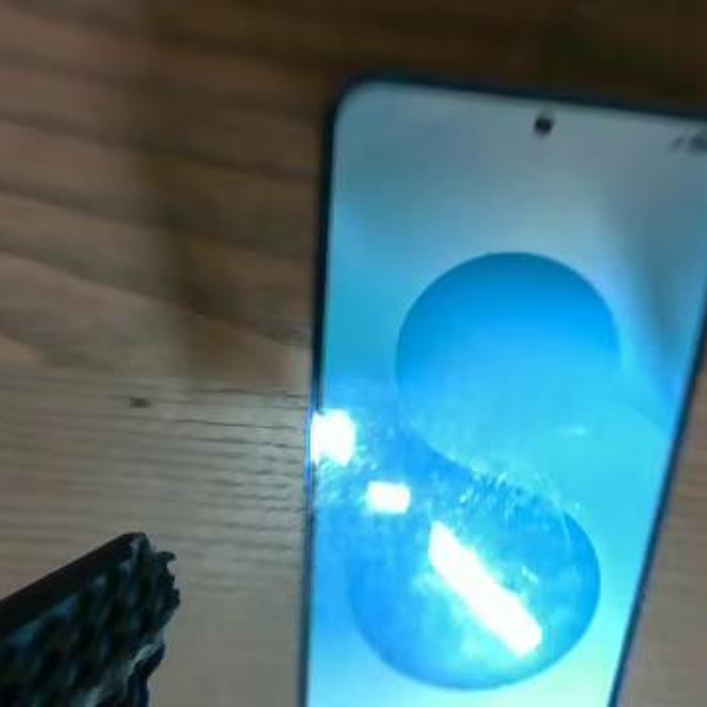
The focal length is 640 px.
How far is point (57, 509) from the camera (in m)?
0.135
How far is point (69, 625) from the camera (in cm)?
7.8
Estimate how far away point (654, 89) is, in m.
0.115
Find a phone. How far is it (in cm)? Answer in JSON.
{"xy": [529, 209], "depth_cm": 11.3}
